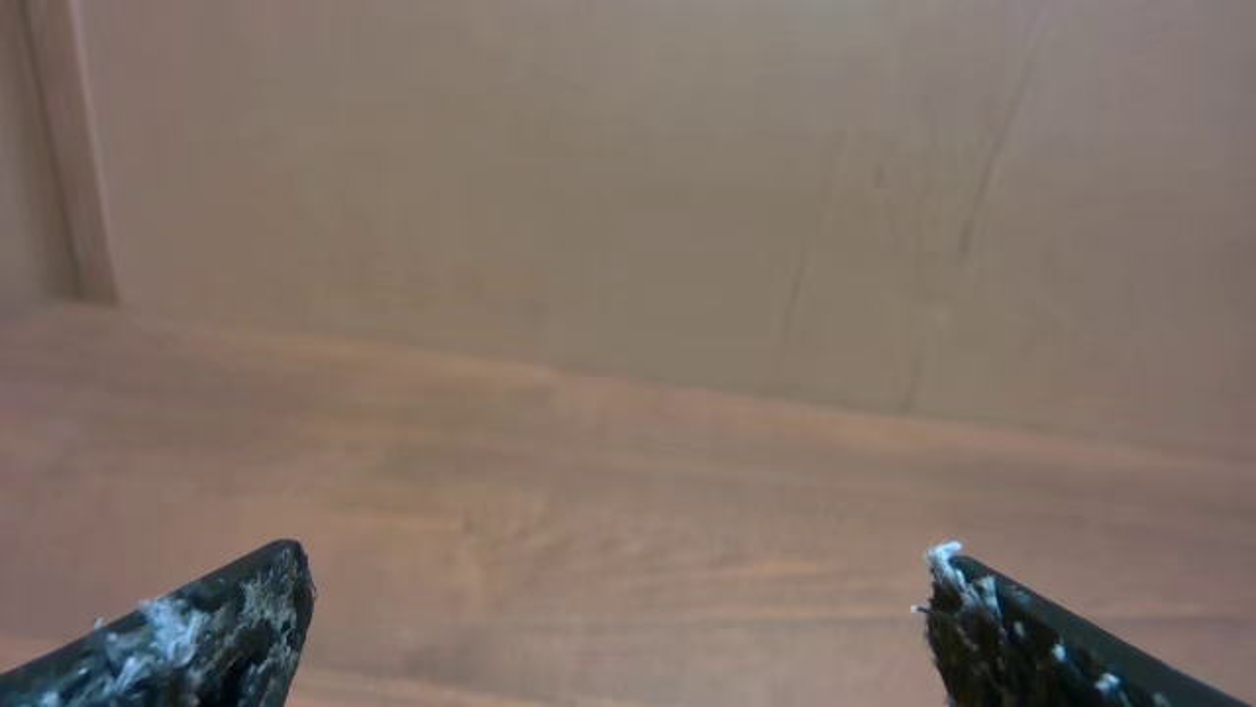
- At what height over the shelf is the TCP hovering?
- ~8.4 inches
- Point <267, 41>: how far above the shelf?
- ~10.5 inches
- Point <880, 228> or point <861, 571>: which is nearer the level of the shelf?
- point <861, 571>
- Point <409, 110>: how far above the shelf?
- ~8.9 inches
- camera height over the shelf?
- ~11.1 inches
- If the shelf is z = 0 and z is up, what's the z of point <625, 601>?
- ~0.0 inches
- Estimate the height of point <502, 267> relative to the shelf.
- ~3.7 inches
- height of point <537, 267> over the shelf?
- ~3.9 inches
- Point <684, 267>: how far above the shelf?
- ~4.7 inches
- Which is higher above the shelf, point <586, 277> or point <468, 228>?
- point <468, 228>
